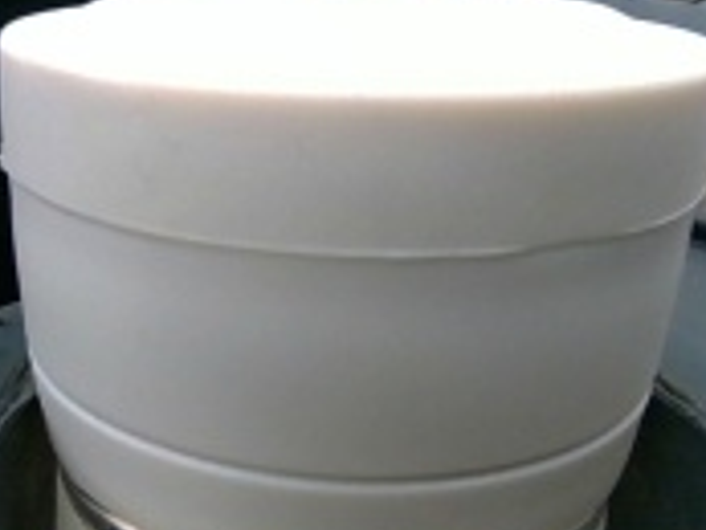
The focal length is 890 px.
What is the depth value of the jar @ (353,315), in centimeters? The camera is 5.8 cm from the jar @ (353,315).
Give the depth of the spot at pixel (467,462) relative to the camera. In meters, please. The camera is 0.065 m from the spot at pixel (467,462).
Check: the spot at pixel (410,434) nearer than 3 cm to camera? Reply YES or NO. NO
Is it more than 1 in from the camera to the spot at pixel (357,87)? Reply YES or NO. YES
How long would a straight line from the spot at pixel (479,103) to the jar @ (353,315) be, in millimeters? It comes to 15 mm.
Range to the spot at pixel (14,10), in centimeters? 131.6 cm or so.
